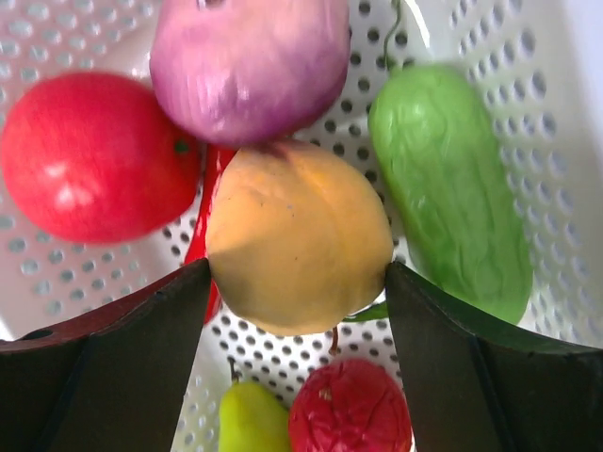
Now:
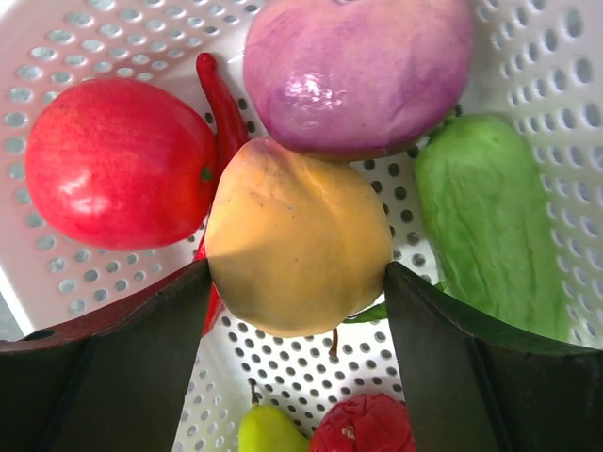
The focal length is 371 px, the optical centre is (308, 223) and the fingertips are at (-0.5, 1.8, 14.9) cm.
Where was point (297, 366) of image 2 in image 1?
[274, 340]
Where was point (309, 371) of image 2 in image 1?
[287, 343]
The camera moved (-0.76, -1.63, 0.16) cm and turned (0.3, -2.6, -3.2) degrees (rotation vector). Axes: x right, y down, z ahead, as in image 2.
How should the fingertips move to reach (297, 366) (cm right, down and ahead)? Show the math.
In image 1: (274, 340)
Lens distortion: small
With the camera's turn undone = (274, 340) rotated by (-0.3, 2.6, 3.2) degrees = (284, 340)
Shift in y = 340 - 366 = -26 px
Pixels from centre = 340 - 223 = 117 px
Depth = (focal length * move down - pixels from centre * move ahead) / shift = (371 * (-1.63) - 117 * 0.16) / (-26) = (-604.73 - 18.72) / (-26) = -623.45 / (-26) = 24.0 cm
Right of the camera = (x - centre x) * depth / focal length = (297 - 308) * 24.0 / 371 = -0.7 cm
Down from the camera = (y - centre y) * depth / focal length = (366 - 223) * 24.0 / 371 = 9.3 cm
From the fingertips = (right, down, depth) - fingertips = (-0.7, 9.3, 24.0) - (-0.5, 1.8, 14.9) = (-0.2, 7.5, 9.1) cm
Would the fingertips close on that exact spot? no
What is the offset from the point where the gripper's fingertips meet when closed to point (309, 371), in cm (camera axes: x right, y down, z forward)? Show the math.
In image 1: (287, 343)
Lens distortion: small
With the camera's turn undone = (287, 343) rotated by (-0.3, 2.6, 3.2) degrees = (297, 344)
Shift in y = 344 - 371 = -27 px
Pixels from centre = 344 - 223 = 121 px
Depth = (focal length * move down - pixels from centre * move ahead) / shift = (371 * (-1.63) - 121 * 0.16) / (-27) = (-604.73 - 19.36) / (-27) = -624.09 / (-27) = 23.1 cm
Right of the camera = (x - centre x) * depth / focal length = (309 - 308) * 23.1 / 371 = 0.1 cm
Down from the camera = (y - centre y) * depth / focal length = (371 - 223) * 23.1 / 371 = 9.2 cm
From the fingertips = (right, down, depth) - fingertips = (0.1, 9.2, 23.1) - (-0.5, 1.8, 14.9) = (0.6, 7.4, 8.2) cm
Would the fingertips close on that exact spot? no
